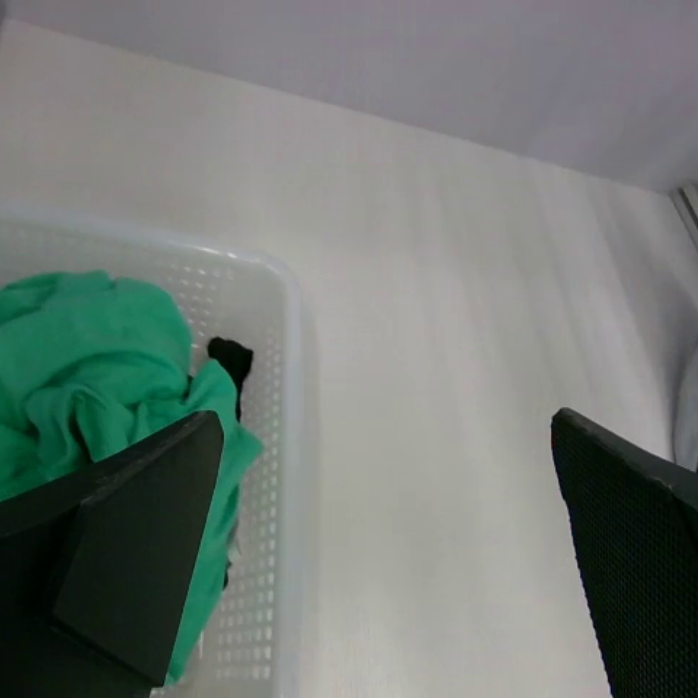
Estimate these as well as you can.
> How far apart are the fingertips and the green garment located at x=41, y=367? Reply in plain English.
From the fingertips, the distance to the green garment comes to 24.8 centimetres.
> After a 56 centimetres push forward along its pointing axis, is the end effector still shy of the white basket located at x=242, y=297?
No.
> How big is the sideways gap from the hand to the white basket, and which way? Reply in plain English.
For the fingers to line up with the white basket, the hand should shift 11.3 centimetres left.
